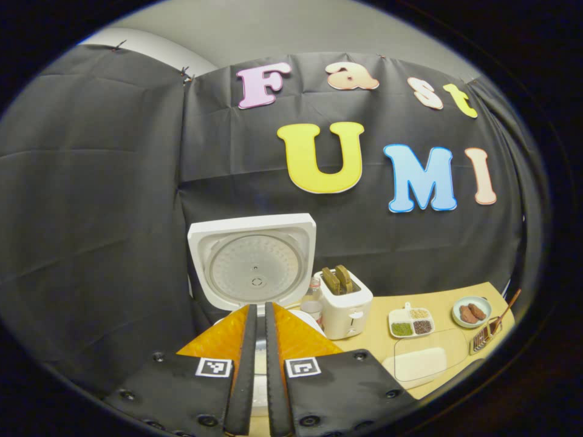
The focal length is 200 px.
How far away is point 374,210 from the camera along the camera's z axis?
2.504 ft

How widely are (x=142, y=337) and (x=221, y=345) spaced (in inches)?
35.88

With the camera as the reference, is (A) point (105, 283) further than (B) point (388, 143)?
No

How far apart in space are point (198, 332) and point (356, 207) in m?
1.135

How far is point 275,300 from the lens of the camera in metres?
0.445

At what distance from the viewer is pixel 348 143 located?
734 mm

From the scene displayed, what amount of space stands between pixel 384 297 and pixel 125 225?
3.621 feet

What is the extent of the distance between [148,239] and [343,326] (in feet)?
2.755

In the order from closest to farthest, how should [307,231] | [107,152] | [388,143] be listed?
[307,231] < [107,152] < [388,143]

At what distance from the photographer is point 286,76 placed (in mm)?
765

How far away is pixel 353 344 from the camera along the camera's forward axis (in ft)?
1.455

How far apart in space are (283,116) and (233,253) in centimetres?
75.0

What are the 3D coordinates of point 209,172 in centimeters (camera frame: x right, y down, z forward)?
(-39.2, -26.1, 85.4)

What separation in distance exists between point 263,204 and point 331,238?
1.102 feet

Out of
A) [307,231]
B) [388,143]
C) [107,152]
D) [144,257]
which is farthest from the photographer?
[388,143]

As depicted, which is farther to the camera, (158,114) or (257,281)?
(158,114)

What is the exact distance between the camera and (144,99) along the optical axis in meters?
0.574

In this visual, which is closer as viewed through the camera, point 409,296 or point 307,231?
point 307,231

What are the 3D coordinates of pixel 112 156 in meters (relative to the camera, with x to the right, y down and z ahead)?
(-0.691, -0.292, 0.479)

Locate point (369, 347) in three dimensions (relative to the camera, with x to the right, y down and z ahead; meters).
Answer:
(0.252, 0.420, 0.414)

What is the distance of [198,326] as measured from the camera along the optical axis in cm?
86.5

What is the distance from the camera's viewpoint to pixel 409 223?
0.736 m

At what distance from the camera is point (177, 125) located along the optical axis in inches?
32.88
